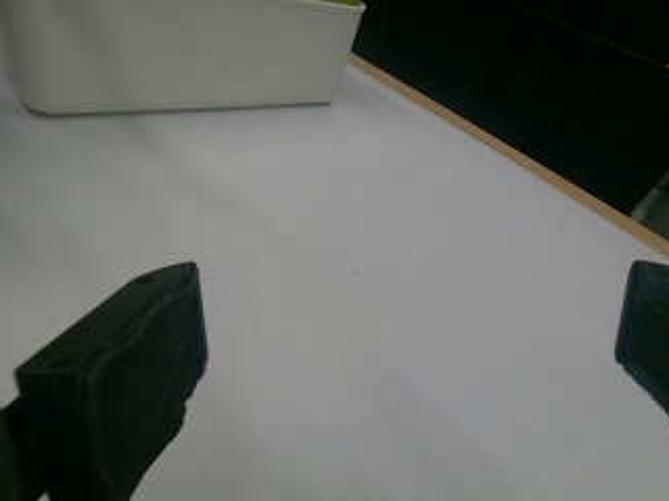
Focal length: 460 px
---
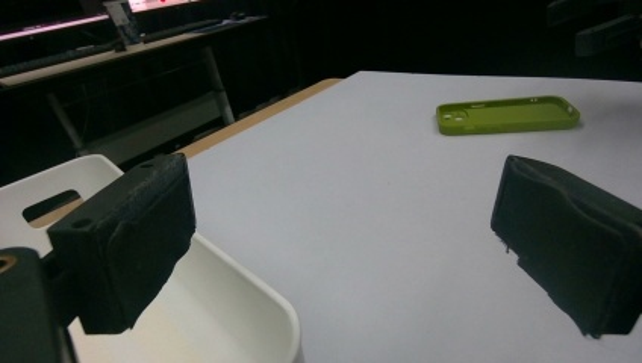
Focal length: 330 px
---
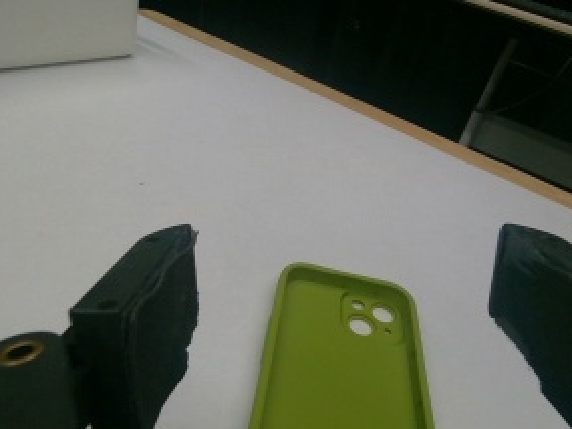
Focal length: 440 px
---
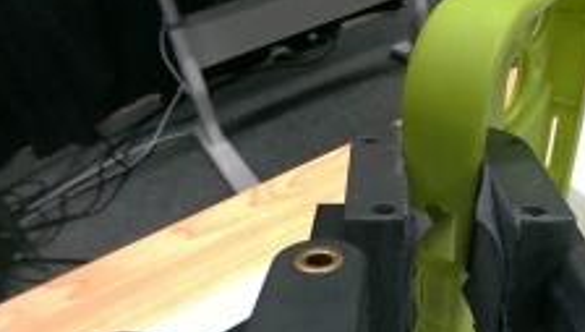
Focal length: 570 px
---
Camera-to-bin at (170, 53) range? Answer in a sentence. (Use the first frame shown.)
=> The bin at (170, 53) has a depth from the camera of 33.0 centimeters.
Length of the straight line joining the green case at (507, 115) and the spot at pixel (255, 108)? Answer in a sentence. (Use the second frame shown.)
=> A straight line from the green case at (507, 115) to the spot at pixel (255, 108) would be 232.5 centimeters long.
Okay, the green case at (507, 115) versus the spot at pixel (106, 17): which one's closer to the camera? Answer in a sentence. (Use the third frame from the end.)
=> Of the green case at (507, 115) and the spot at pixel (106, 17), the camera is closer to the green case at (507, 115).
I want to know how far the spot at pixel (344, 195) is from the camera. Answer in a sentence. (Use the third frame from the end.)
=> Seen from the camera, the spot at pixel (344, 195) lies at a depth of 33.7 centimeters.
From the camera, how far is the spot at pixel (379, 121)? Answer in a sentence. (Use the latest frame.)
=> The depth at the spot at pixel (379, 121) is 167.8 centimeters.
